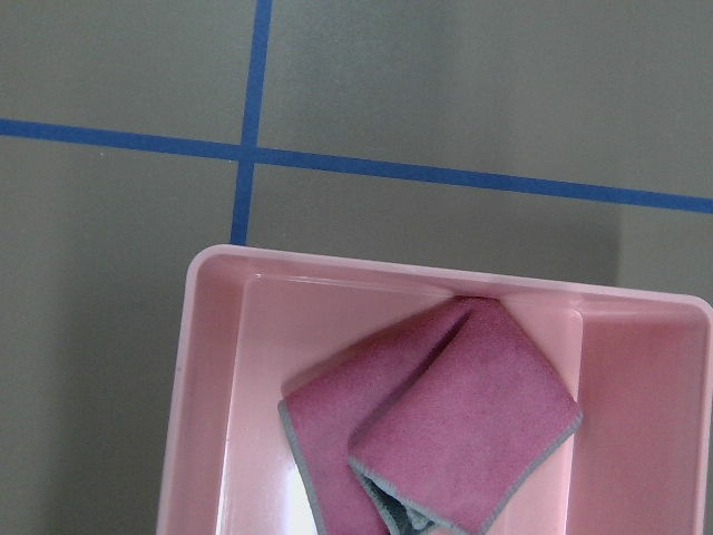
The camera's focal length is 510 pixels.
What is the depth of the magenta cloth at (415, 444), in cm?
30.9
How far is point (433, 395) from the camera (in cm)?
30.0
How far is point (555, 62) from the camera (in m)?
0.344
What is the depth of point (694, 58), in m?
0.353
